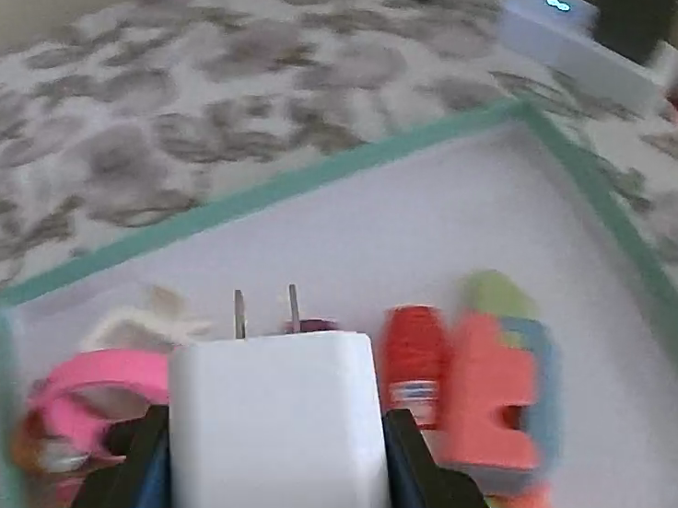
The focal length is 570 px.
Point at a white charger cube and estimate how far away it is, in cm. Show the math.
Position in the image: (276, 443)
Opposite edges: (170, 453), (382, 435)
Span in pixels = sqrt((382 - 170)**2 + (453 - 435)**2) = 213 px
Real span ~ 4.0 cm
Distance = focal length * real span / span in pixels = 570 * 4.0 / 213 = 10.7 cm
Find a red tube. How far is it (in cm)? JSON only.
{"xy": [414, 360], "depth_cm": 21.2}
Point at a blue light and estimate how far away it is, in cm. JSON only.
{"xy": [559, 5], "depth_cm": 29.5}
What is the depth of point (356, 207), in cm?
27.7
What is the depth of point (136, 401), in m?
0.221
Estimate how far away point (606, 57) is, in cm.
27.1
